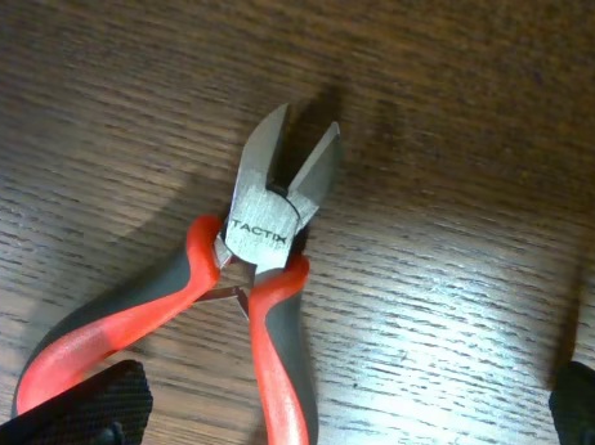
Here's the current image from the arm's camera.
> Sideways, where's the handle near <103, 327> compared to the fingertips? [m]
Left by 0.051 meters.
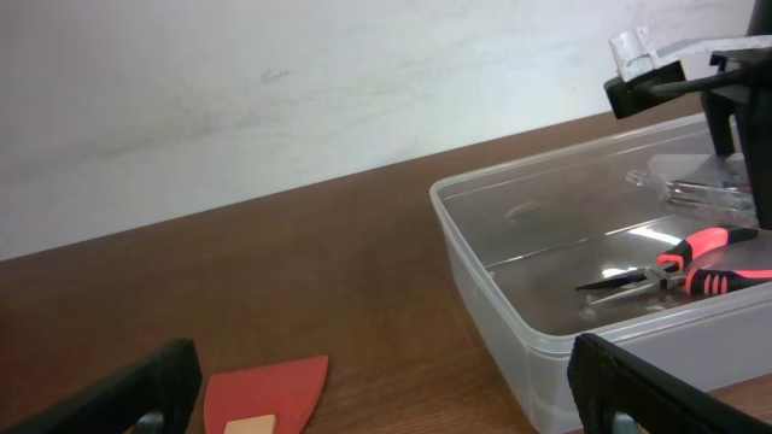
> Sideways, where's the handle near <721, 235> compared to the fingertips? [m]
Right by 0.283 meters.
